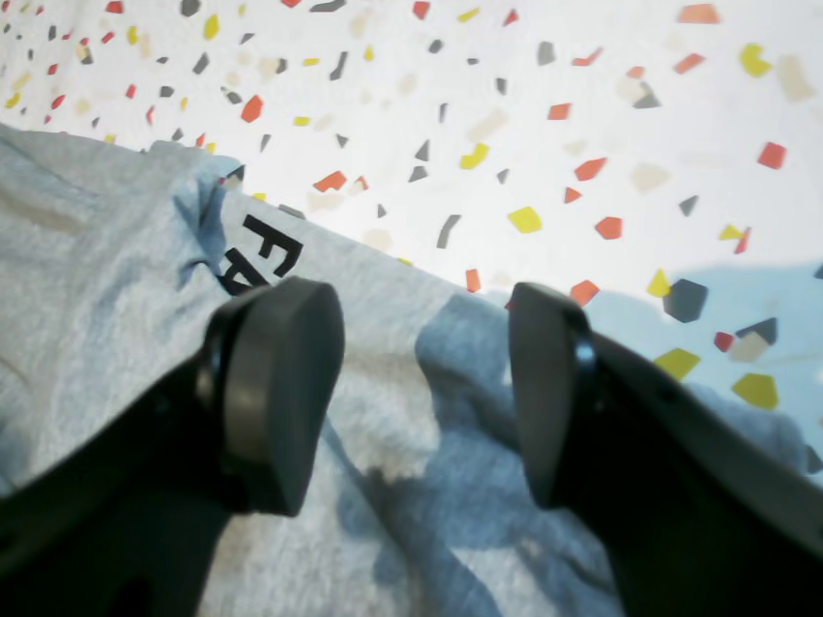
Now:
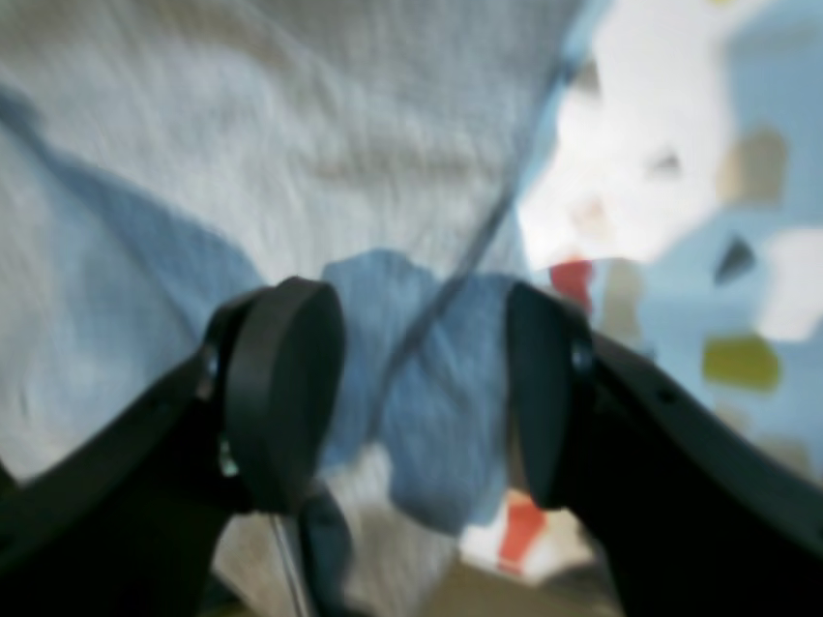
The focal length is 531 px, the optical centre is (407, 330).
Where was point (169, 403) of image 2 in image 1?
on the gripper
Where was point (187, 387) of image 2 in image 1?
on the gripper
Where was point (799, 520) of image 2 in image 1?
on the gripper
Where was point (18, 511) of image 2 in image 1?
on the gripper
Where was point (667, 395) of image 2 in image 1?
on the gripper
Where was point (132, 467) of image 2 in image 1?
on the gripper
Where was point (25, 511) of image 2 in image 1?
on the gripper
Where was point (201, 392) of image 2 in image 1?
on the gripper
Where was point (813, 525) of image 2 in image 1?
on the gripper
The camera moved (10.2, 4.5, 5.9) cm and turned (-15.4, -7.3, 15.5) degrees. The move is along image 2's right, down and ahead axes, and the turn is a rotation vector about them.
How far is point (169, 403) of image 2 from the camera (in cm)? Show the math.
In image 1: it moves with the camera, so can't triangulate
Depth ≈ 7.8 cm
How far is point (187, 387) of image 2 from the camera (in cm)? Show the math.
In image 1: it moves with the camera, so can't triangulate
Depth ≈ 8.1 cm
